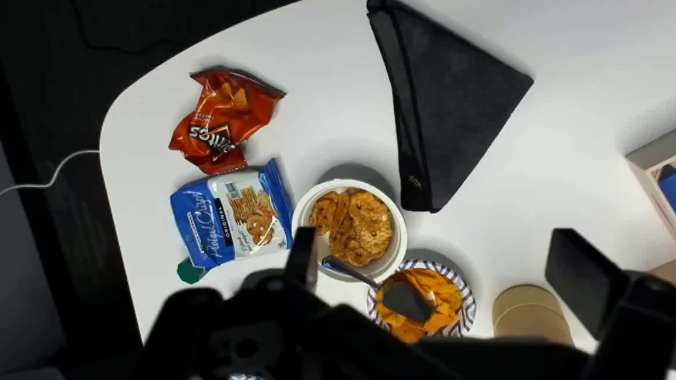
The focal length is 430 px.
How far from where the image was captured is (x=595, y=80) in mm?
488

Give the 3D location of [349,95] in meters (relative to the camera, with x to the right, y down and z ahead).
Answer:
(0.015, -0.123, 0.564)

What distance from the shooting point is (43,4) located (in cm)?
149.5

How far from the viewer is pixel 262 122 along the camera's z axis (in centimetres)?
57.4

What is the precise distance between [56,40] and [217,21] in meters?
0.619

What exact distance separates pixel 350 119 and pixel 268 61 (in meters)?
0.132

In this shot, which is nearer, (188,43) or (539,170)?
(539,170)

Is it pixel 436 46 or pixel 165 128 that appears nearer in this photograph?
pixel 436 46

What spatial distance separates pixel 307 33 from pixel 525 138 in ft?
0.994

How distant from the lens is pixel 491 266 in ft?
1.968

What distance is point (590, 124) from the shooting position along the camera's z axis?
504mm

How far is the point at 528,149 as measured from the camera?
532 mm

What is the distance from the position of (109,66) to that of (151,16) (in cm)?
25.4

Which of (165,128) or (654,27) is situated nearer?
(654,27)

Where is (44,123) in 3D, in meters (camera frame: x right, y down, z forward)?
(-1.110, -0.252, 1.664)

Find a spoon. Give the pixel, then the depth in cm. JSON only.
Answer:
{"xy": [406, 301], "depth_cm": 61.8}

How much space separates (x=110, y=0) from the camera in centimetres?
143.7

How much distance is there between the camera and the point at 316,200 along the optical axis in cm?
58.8
